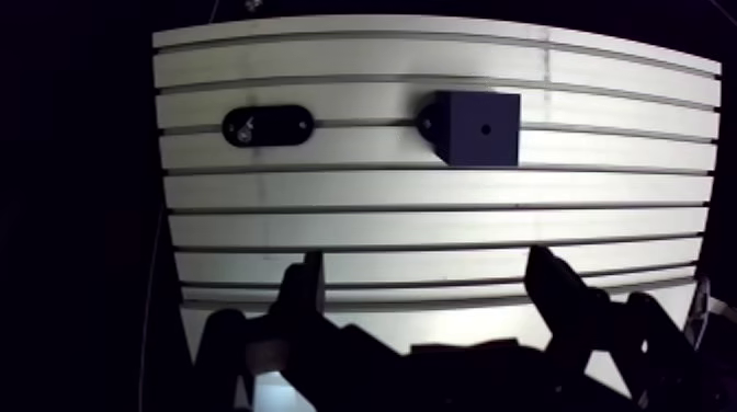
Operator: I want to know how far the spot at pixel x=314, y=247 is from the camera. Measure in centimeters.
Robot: 50.8
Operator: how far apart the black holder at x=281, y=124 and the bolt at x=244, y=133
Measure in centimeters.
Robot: 4.9
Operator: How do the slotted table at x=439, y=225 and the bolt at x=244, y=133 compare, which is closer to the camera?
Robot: bolt
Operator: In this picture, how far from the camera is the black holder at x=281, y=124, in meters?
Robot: 0.453
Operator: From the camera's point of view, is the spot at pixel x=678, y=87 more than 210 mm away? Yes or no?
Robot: Yes
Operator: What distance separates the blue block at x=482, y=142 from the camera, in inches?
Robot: 15.8
